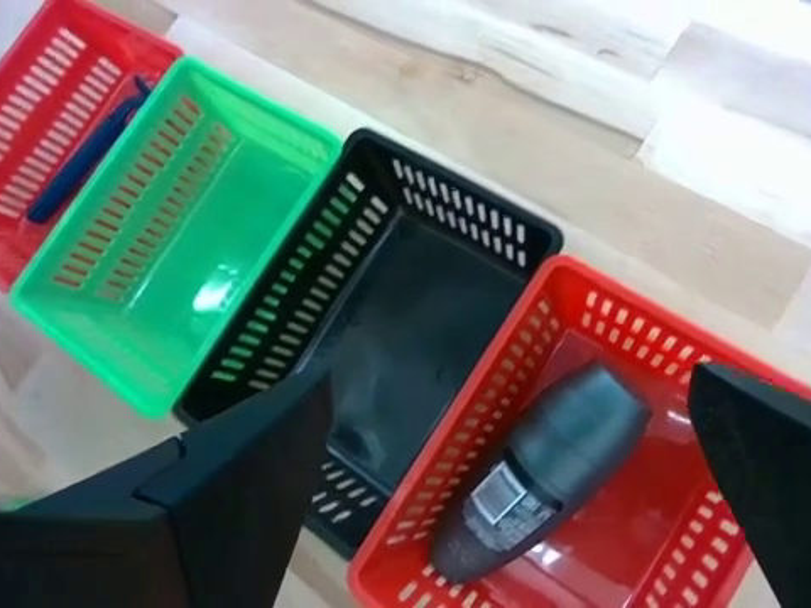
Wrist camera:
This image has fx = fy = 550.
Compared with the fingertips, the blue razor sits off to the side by 253 millimetres left.
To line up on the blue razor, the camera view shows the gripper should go up.
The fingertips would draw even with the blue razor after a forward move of 262 millimetres.
